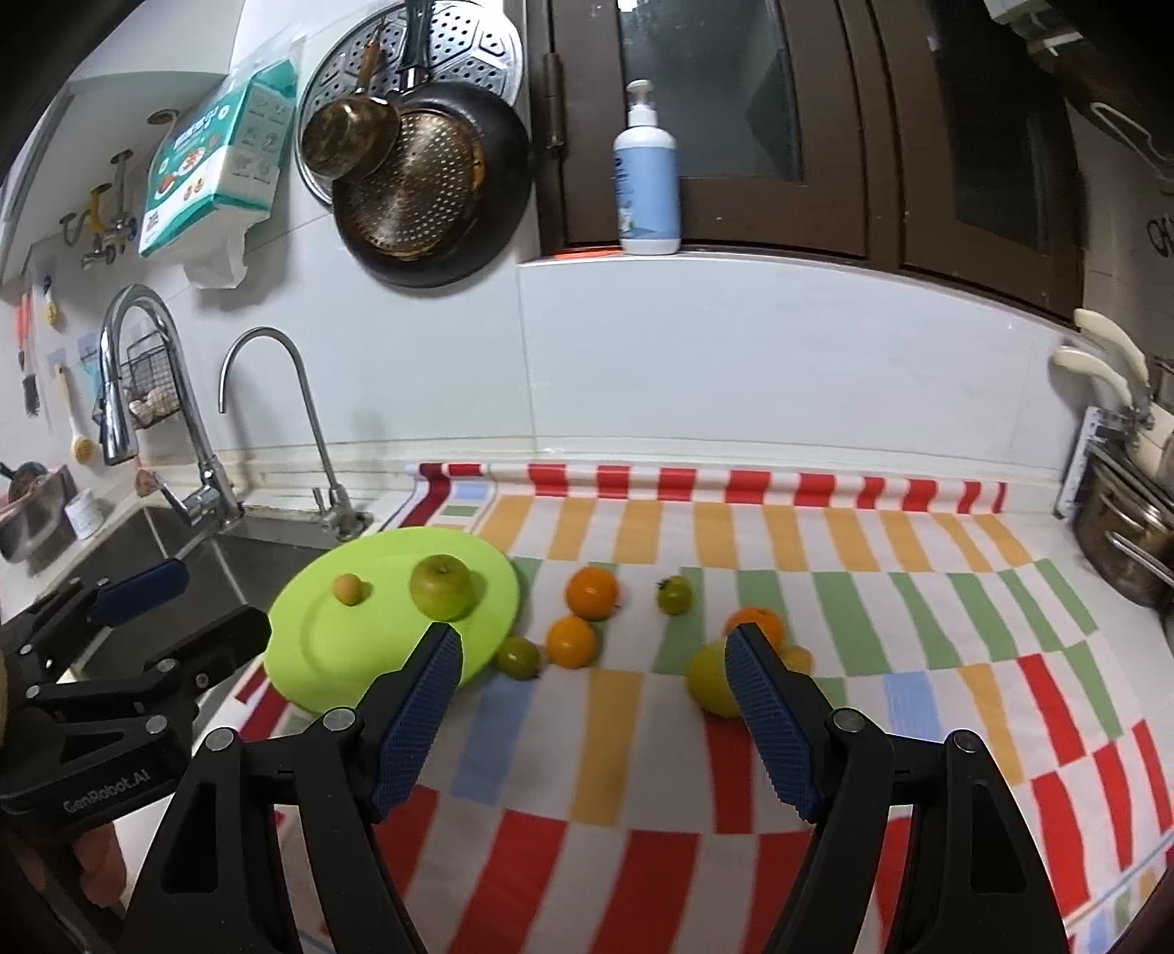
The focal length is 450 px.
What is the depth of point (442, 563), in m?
0.32
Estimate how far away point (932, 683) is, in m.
0.24
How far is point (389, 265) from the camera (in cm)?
37.7
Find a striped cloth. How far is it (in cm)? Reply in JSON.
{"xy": [580, 809], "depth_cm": 20.2}
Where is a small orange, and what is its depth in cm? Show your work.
Pixel: (593, 591)
Edges: (565, 588), (617, 599)
Apparent size = √((617 − 565)² + (599 − 588)²) = 53 px
Real size ≈ 3.8 cm
Depth = focal length × real size / apparent size = 450 × 3.8 / 53 = 32.3 cm
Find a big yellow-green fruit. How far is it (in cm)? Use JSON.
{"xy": [706, 684], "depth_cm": 23.4}
